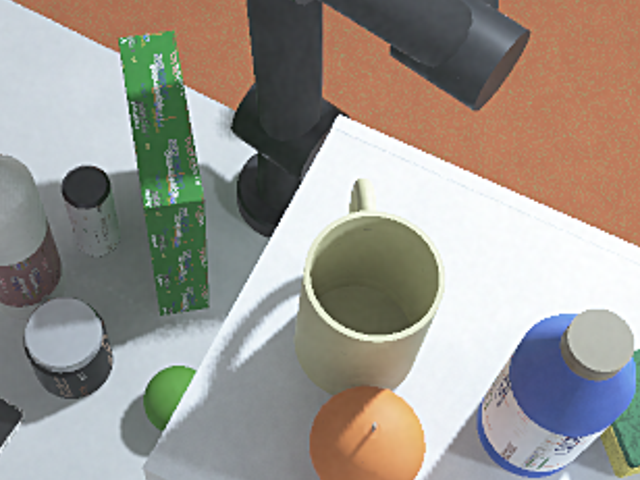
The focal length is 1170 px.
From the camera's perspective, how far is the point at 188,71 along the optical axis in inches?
86.63

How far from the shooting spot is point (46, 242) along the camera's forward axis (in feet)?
3.96

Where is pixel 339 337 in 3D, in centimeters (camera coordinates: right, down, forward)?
(0.9, 4.8, 57.6)

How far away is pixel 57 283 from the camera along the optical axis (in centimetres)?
129.3

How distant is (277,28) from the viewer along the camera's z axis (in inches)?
38.93

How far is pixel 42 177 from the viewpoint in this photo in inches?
54.88

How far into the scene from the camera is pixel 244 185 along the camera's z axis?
136.9cm

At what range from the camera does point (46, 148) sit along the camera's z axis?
141.1cm

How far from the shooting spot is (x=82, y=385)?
1244 mm

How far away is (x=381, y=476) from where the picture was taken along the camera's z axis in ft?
1.94
